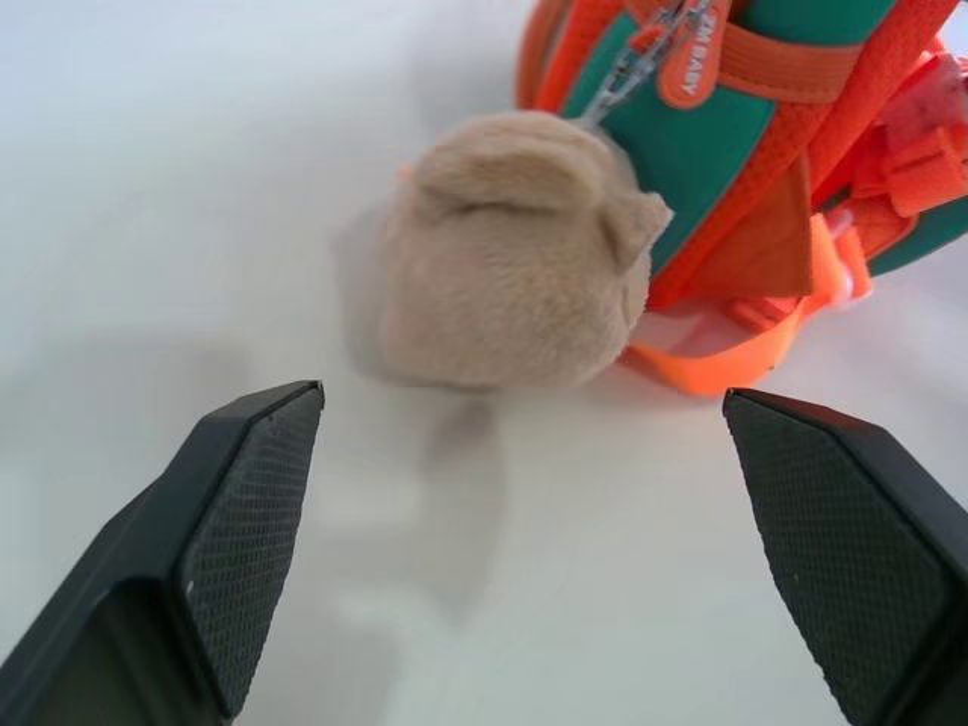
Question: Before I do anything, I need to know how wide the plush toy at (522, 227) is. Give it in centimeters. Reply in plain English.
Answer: The plush toy at (522, 227) is roughly 6.4 centimeters across.

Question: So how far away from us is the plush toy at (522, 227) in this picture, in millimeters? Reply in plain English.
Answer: Measured from the camera, the plush toy at (522, 227) is 126 millimeters away.

